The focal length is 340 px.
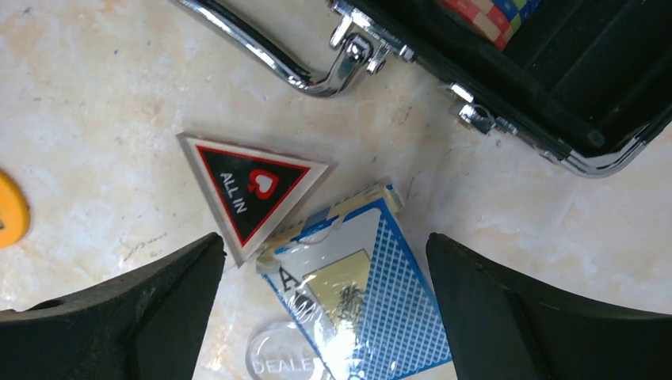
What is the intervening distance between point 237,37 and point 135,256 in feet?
0.42

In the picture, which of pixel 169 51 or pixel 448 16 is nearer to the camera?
pixel 448 16

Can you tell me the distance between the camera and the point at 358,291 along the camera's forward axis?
154mm

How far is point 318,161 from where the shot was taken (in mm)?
158

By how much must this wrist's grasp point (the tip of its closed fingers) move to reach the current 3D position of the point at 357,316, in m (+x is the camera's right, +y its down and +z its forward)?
(0.013, 0.037, 0.008)

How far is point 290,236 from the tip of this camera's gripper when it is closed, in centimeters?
1.7

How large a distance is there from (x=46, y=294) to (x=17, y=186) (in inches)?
2.59

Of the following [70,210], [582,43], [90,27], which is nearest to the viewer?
[582,43]

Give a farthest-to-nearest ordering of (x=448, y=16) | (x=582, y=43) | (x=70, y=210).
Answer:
(x=70, y=210) > (x=582, y=43) > (x=448, y=16)

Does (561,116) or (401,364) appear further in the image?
(401,364)

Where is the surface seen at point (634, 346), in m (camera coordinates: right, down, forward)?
(0.044, 0.023, 0.050)

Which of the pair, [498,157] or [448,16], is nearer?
[448,16]

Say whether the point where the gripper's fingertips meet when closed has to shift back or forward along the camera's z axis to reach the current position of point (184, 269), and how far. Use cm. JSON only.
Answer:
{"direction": "back", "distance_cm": 4.0}

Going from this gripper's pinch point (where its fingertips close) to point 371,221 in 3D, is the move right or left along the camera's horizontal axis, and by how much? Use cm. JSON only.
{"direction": "right", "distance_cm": 1.9}

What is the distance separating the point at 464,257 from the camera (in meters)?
0.11

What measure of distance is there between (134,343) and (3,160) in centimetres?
16.2

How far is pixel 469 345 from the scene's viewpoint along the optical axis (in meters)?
0.10

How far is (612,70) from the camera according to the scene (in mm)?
122

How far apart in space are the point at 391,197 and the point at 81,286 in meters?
0.18

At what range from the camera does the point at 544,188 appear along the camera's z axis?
15.4cm

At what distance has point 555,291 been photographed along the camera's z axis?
3.33 inches

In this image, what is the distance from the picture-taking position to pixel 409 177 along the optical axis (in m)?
0.16

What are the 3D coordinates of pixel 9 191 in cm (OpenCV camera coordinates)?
(-16.9, 0.0, 17.5)

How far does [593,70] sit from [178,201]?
18.8cm

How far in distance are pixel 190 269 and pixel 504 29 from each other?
122 millimetres

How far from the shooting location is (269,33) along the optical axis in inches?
5.64

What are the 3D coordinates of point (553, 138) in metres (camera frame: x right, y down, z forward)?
(0.072, -0.018, 0.113)
